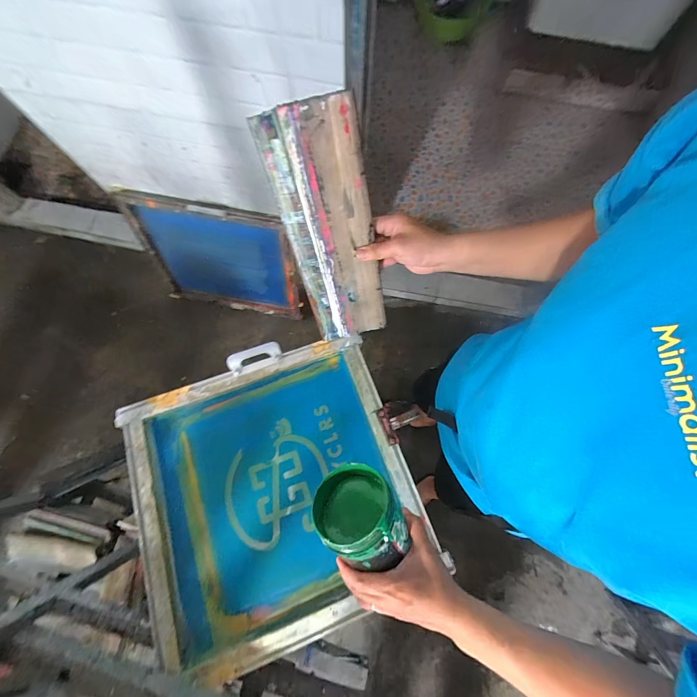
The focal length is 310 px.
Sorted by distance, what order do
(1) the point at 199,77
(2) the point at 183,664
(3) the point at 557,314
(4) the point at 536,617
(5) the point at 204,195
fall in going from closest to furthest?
(3) the point at 557,314, (2) the point at 183,664, (1) the point at 199,77, (5) the point at 204,195, (4) the point at 536,617

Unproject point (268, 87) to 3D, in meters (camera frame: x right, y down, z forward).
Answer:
(-0.162, -0.530, 0.630)

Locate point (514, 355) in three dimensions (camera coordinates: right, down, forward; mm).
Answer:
(203, 8, 378)

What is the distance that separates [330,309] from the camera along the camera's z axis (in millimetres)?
547

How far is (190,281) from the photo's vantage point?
1409 millimetres

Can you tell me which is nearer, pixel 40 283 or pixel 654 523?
pixel 654 523

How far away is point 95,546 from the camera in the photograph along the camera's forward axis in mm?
1052

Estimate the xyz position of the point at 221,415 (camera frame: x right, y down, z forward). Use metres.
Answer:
(-0.294, 0.156, 0.716)

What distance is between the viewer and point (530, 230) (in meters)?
0.42

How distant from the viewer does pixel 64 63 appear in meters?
0.68

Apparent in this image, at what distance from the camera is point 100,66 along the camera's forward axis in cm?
66.6

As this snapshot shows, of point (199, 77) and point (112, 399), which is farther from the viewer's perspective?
point (112, 399)

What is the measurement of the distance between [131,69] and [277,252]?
22.64 inches

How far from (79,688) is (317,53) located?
1.13 m

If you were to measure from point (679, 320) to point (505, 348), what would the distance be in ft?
0.72

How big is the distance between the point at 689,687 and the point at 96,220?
7.280 feet

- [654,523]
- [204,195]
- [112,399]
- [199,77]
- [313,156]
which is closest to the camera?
[654,523]

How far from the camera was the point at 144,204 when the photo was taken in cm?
107.6

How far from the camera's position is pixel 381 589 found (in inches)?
15.00

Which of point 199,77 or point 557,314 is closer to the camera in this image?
point 557,314

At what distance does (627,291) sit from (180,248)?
1.38 meters

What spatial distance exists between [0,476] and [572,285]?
2123mm

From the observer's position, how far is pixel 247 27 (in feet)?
1.72
